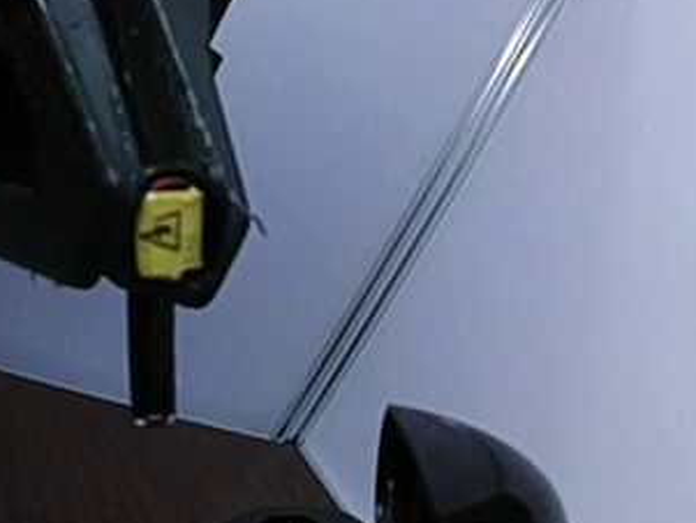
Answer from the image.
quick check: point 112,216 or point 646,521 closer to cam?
Point 112,216 is in front.
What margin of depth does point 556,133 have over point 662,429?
Roughly 8.4in.
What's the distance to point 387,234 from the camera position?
Maybe 38.6in.
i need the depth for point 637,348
Point 637,348 sits about 28.3in away.
